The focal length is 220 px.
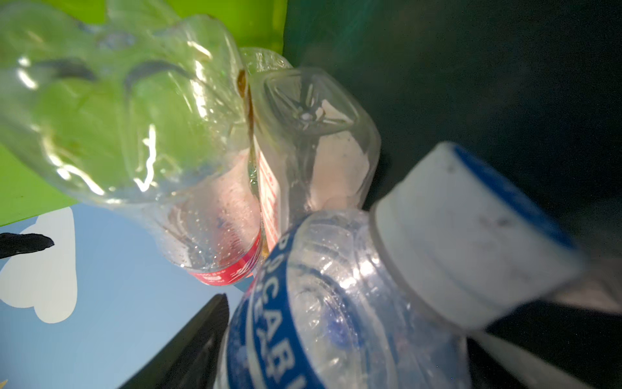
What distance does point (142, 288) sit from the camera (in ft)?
2.045

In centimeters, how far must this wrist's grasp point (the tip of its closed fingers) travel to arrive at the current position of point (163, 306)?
74.0

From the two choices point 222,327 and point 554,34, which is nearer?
point 554,34

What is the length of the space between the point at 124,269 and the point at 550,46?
0.872 meters

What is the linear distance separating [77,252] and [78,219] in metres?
0.086

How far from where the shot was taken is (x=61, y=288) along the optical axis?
57.6 centimetres

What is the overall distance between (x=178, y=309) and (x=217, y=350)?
0.709 m

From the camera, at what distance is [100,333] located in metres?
0.569

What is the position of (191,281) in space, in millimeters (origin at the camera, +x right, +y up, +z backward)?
(-367, -293, -659)

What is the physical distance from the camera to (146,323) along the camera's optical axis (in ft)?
1.971

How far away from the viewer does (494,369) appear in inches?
2.18

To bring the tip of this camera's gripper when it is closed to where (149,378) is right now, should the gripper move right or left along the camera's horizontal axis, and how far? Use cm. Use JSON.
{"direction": "left", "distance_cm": 4.4}

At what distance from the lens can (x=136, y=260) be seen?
63.9cm

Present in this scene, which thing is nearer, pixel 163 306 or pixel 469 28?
pixel 469 28

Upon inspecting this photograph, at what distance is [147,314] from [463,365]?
0.809 metres

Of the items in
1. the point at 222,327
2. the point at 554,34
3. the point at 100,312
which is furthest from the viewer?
the point at 100,312

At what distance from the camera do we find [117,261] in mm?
626

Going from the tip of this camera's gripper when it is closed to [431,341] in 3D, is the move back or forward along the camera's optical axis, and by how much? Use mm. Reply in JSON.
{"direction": "back", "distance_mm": 45}

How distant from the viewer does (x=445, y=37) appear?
60 millimetres

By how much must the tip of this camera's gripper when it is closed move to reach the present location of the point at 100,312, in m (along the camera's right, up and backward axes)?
(-0.569, -0.287, -0.488)

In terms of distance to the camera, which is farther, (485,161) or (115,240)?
(115,240)

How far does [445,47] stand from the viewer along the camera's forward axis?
0.200ft

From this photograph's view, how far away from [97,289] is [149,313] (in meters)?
0.149

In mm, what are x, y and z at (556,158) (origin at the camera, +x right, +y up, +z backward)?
(52, 4, -46)

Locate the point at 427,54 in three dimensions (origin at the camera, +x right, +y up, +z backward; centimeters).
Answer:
(3.5, 3.6, -6.6)

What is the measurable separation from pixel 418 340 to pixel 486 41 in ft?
0.221

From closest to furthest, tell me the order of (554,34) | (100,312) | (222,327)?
(554,34)
(222,327)
(100,312)
